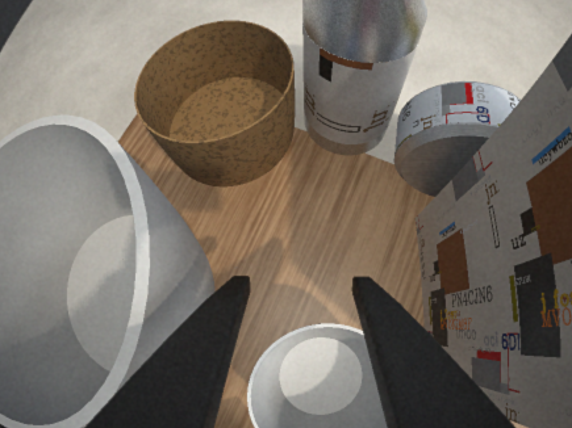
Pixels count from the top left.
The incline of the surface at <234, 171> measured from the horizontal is 88°.
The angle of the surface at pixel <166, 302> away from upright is 1°.
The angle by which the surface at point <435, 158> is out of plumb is 0°.
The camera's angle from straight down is 19°.
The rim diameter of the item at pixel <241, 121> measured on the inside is 0.094 m.
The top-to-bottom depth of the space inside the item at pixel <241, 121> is 0.056 m.
